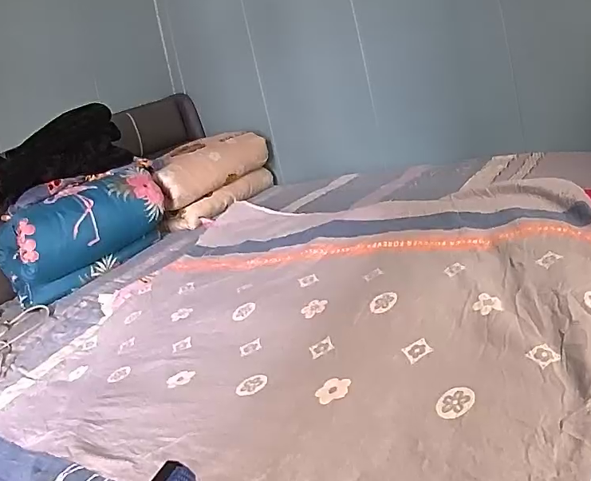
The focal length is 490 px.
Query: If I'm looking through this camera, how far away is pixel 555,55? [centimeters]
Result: I'd say 141.9 cm.
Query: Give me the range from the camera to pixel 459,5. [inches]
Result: The depth is 62.2 in.
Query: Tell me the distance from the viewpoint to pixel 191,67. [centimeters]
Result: 260.4 cm from the camera.
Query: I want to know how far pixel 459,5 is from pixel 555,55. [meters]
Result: Looks like 0.393 m.
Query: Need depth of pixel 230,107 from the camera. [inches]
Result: Roughly 98.8 in.
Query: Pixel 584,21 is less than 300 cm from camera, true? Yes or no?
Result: yes
